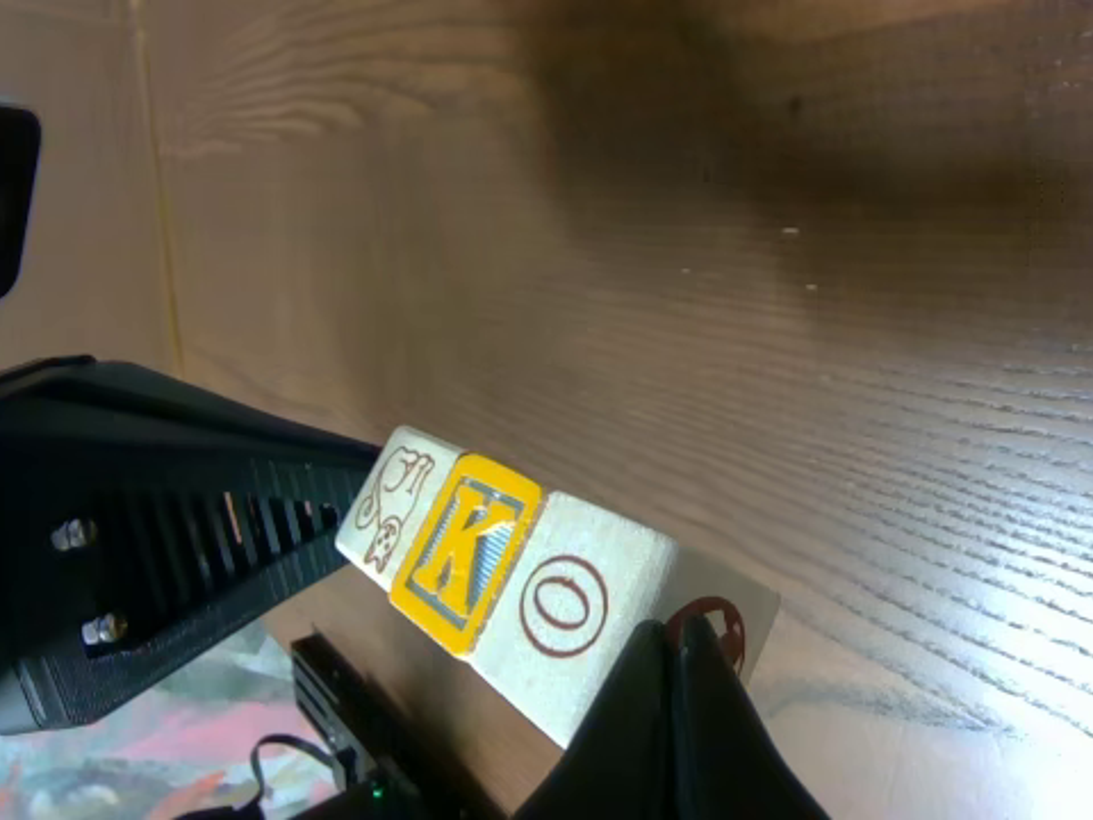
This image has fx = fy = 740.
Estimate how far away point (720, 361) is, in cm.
24.7
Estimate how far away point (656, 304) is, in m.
0.266
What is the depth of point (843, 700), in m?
0.230
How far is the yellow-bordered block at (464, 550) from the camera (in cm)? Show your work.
True size ≈ 3.1 cm
Edges: (425, 629), (506, 468)
Size in pixels = √((506 − 425)² + (629 − 468)²) = 180 px
Distance = focal length × true size ÷ size in pixels = 740 × 3.1 ÷ 180 = 12.7 cm
